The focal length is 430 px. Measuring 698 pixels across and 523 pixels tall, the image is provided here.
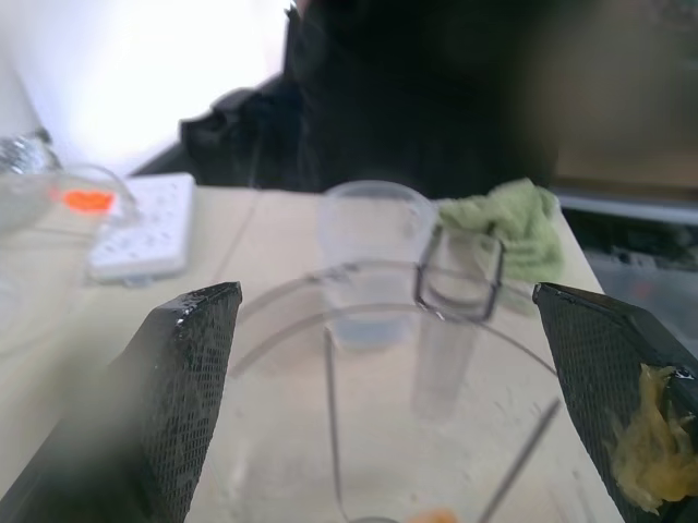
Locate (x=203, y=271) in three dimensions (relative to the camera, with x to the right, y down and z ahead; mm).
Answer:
(-145, 8, 430)

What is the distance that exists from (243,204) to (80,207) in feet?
0.617

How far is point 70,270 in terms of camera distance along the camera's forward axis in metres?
0.426

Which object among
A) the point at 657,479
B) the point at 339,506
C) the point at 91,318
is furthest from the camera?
the point at 91,318

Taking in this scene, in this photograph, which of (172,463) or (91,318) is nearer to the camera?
(172,463)

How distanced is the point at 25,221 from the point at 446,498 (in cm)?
49.7

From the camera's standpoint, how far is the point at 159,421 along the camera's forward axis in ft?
0.200

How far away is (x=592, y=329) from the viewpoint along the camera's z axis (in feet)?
0.254

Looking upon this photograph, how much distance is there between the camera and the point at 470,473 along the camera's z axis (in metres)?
0.275

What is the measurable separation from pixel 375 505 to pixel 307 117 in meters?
0.528

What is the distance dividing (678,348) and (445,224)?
42.1cm

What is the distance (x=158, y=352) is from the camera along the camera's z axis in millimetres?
63

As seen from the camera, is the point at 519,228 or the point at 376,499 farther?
the point at 519,228

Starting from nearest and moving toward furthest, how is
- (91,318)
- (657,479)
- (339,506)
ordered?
(657,479) → (339,506) → (91,318)

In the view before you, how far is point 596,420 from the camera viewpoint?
0.076m

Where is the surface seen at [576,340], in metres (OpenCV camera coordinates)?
(0.044, 0.015, 0.083)

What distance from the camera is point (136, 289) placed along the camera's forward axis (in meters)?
0.406

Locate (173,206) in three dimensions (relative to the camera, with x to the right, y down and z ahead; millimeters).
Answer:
(-197, -65, 483)

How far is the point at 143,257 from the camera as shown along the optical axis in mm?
410

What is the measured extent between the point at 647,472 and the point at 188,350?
0.235ft

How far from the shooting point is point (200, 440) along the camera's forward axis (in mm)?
75

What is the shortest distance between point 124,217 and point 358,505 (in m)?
0.377

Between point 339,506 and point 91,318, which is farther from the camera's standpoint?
point 91,318
